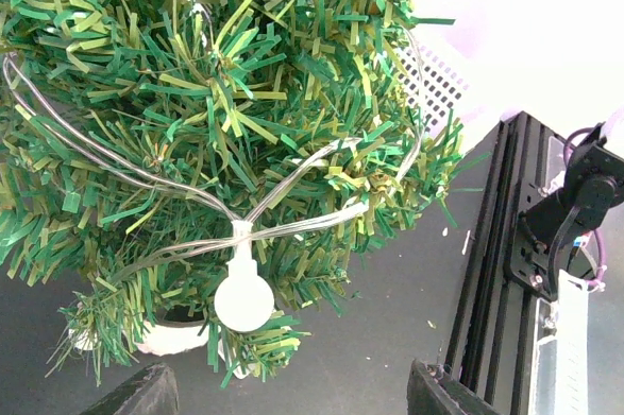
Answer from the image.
> How should I move, left or right, to get my gripper in line with the round white bulb at x=242, y=298?
With the gripper as reference, the round white bulb at x=242, y=298 sits to the left.
> remaining fingertip advance to the round white bulb at x=242, y=298? Report lengths in meters.
Depth-wise, along the approach, the round white bulb at x=242, y=298 lies in front of the fingers by 0.019 metres.
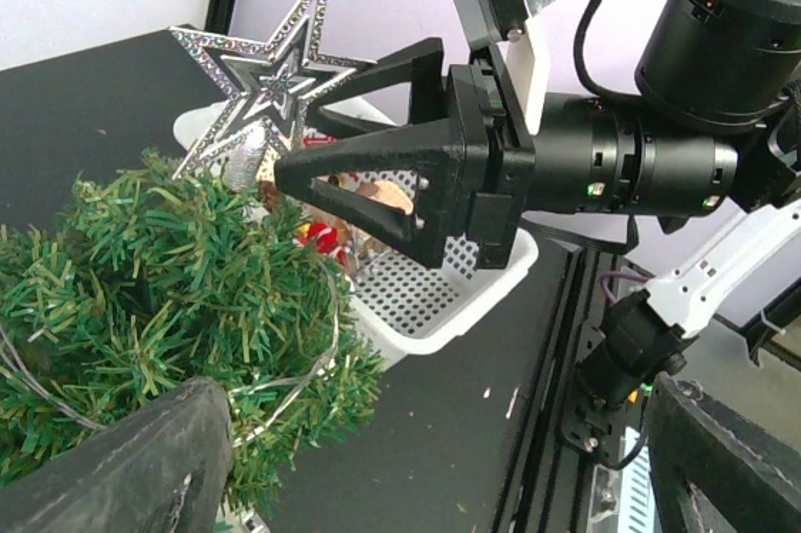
> How should I move, left or right, to get my gripper in line with the star at x=274, y=84?
With the gripper as reference, the star at x=274, y=84 sits to the left.
> remaining fingertip advance to the star at x=274, y=84? Report lengths in meters.
Depth-wise, along the approach, the star at x=274, y=84 lies in front of the fingers by 0.130 metres.
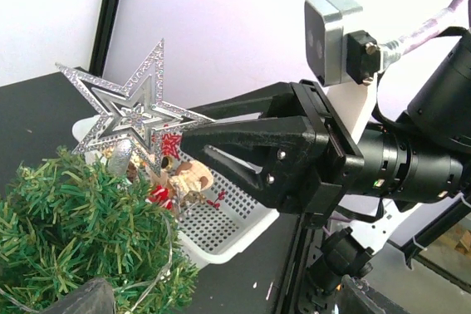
> How should I move, left or right, to get my gripper in line with the tree at x=84, y=240?
With the gripper as reference, the tree at x=84, y=240 sits to the left.
> remaining fingertip advance to the tree at x=84, y=240? Report lengths in meters.
Depth-wise, along the approach, the tree at x=84, y=240 lies in front of the fingers by 0.119 metres.
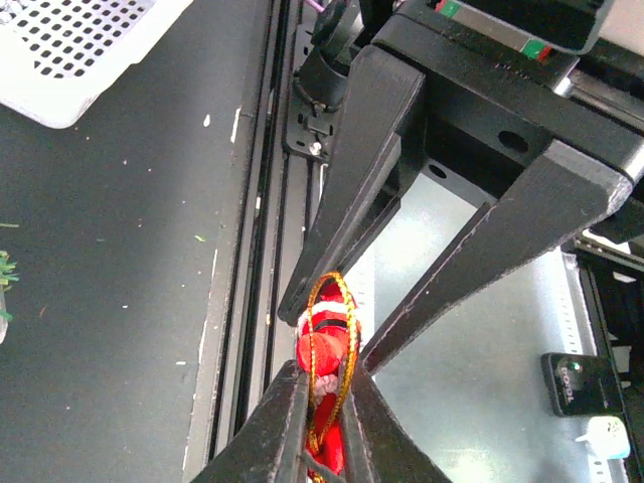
> How should I move, left or right, to get my gripper in line with the silver screw at x=318, y=148?
With the gripper as reference, the silver screw at x=318, y=148 sits to the left.
> remaining fingertip advance to the silver screw at x=318, y=148? Report lengths in meters.
Depth-wise, along the approach, the silver screw at x=318, y=148 lies in front of the fingers by 0.382 metres.
